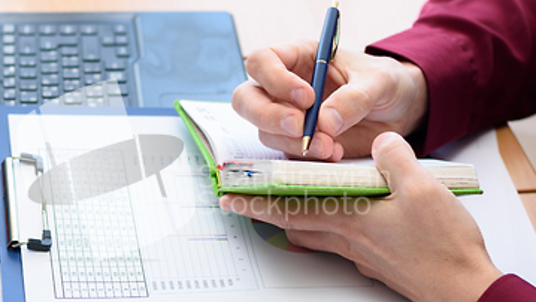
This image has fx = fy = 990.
[INFO] larger camera distance the laptop keyboard or the green notebook: The laptop keyboard
[INFO] the ballpoint pen depth (from camera): 0.661 m
[INFO] estimated depth of the spreadsheet printout at pixel [153, 229]: 0.653 m
[INFO] estimated 3D distance, the spot at [263, 65] to the laptop keyboard at pixel [66, 63]: 0.195 m
[INFO] real distance the ballpoint pen at pixel [321, 71] to the green notebook at pixel [282, 172]: 0.096 m
[INFO] the spot at [100, 214] camera distance: 0.654 m
[INFO] viewer distance to the spot at [311, 183]: 0.600 m
[INFO] the spot at [263, 65] depth: 0.654 m
